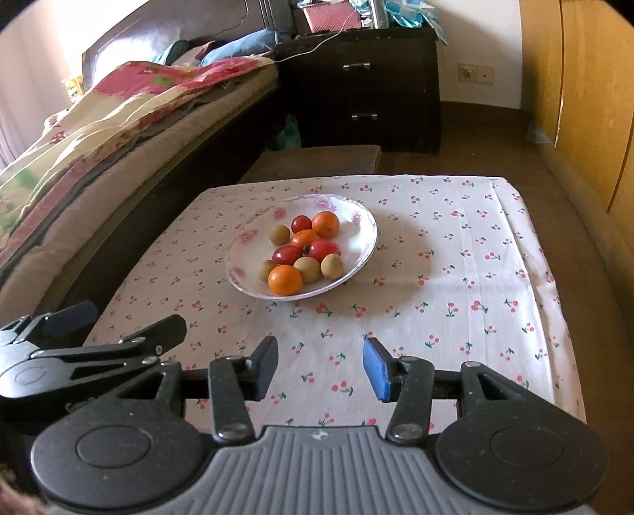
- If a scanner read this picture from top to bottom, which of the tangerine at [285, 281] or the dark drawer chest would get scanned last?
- the tangerine
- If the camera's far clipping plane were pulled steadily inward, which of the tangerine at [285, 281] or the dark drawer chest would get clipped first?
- the dark drawer chest
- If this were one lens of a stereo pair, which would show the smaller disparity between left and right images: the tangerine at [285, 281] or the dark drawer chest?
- the dark drawer chest
